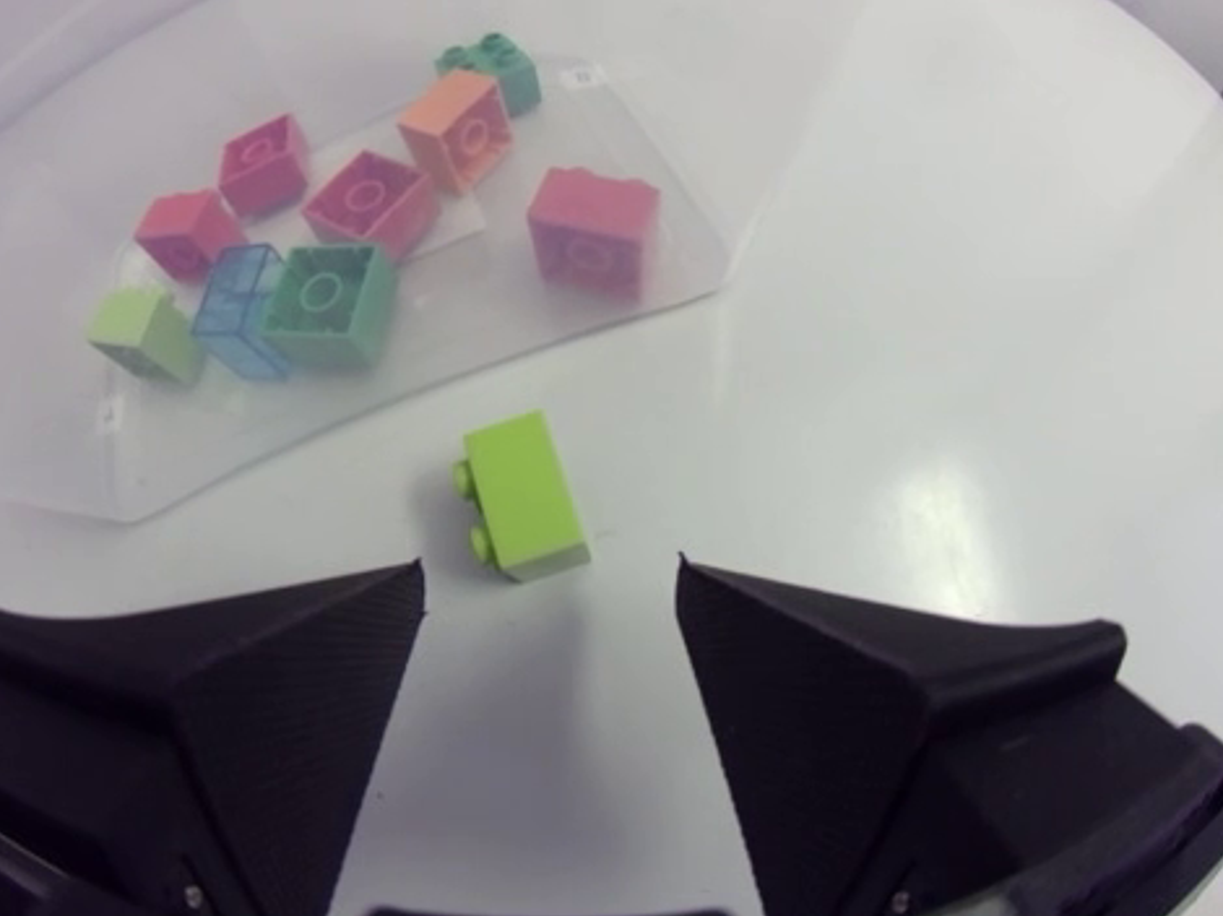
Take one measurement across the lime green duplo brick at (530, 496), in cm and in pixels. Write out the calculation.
True size ~ 1.8 cm
Opposite edges: (483, 512), (564, 485)
Size in pixels = sqrt((564 - 483)**2 + (512 - 485)**2) = 85 px
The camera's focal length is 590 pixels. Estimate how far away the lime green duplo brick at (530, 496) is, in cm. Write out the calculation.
Distance from the camera = focal length * true size / size in pixels = 590 * 1.8 / 85 = 12.5 cm
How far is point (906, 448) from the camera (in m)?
0.15
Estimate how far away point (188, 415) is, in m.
0.18
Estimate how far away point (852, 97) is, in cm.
19.9
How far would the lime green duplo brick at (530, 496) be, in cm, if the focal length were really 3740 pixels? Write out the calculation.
Distance from the camera = focal length * true size / size in pixels = 3740 * 1.8 / 85 = 79.2 cm
